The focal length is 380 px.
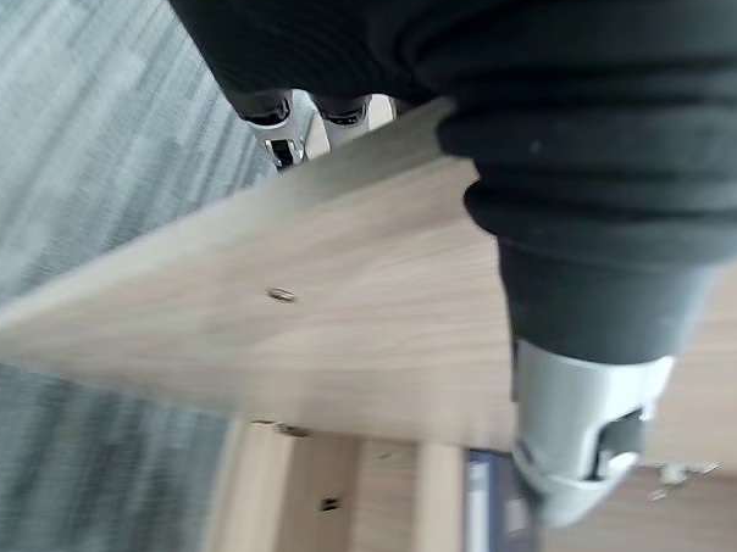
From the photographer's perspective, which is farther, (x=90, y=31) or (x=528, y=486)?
(x=90, y=31)

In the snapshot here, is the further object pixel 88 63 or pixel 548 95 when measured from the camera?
pixel 88 63

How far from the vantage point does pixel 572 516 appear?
83 mm

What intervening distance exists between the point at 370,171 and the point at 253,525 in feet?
2.38

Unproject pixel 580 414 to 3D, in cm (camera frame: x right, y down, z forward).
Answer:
(3.8, 2.5, 6.6)

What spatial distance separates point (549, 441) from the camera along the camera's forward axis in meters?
0.07

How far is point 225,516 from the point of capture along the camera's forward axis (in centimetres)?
62.0

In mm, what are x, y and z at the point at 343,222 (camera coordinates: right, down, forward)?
(-7, -14, 98)

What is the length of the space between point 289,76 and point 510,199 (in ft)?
0.17

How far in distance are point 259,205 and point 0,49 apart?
0.71m

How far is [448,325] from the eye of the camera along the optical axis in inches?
5.45

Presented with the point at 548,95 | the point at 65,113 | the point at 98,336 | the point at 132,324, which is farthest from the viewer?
the point at 65,113

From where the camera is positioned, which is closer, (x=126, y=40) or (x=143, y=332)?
(x=143, y=332)

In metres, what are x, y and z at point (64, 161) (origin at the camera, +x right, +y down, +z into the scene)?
(-0.456, -0.171, 0.590)

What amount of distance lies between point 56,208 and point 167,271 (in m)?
0.58

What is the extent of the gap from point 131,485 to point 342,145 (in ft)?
2.29

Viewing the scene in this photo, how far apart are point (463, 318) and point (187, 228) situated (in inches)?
4.00

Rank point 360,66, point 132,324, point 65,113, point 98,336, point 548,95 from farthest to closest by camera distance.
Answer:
point 65,113, point 98,336, point 132,324, point 360,66, point 548,95

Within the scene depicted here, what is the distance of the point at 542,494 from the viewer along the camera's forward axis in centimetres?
8.1

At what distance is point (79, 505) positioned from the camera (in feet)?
1.72

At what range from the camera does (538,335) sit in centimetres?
6.4

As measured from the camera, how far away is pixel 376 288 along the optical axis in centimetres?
12.3

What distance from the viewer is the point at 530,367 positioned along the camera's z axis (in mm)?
70
